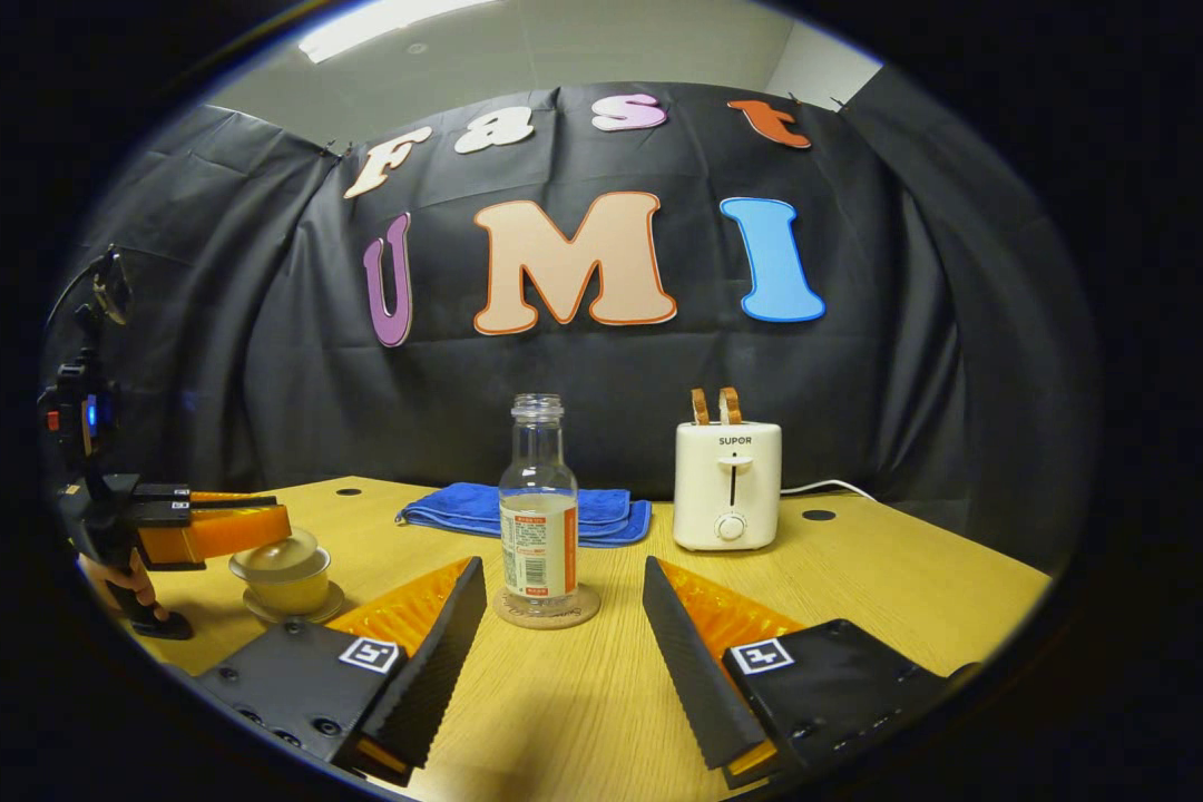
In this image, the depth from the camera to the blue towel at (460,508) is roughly 0.496 m.
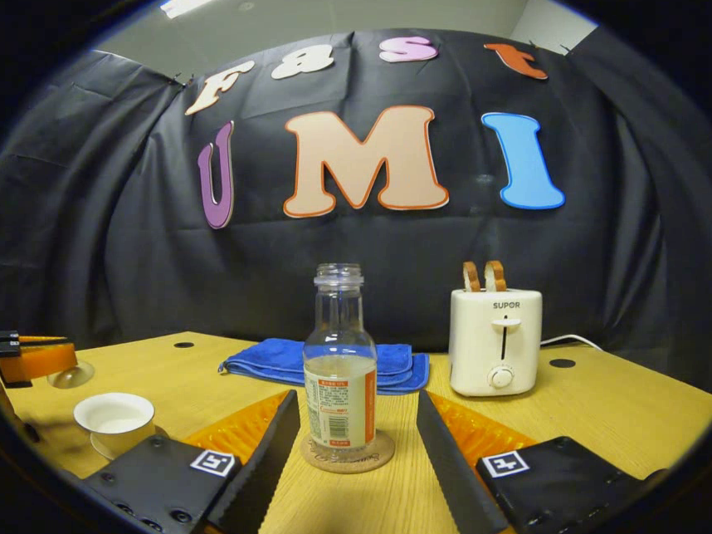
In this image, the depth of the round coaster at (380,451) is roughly 0.208 m.
